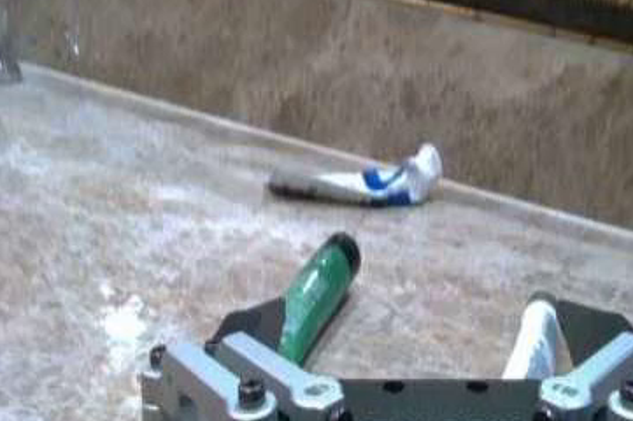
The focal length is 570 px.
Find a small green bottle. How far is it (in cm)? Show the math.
Position in the image: (321, 292)
Edges: (292, 280), (339, 311)
Apparent size = √((339 - 292)² + (311 - 280)²) = 56 px
Physical size ≈ 3.0 cm
Distance = focal length · physical size / apparent size = 570 · 3.0 / 56 = 30.5 cm
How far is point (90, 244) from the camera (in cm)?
34.4
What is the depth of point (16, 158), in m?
0.441
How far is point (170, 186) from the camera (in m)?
0.442
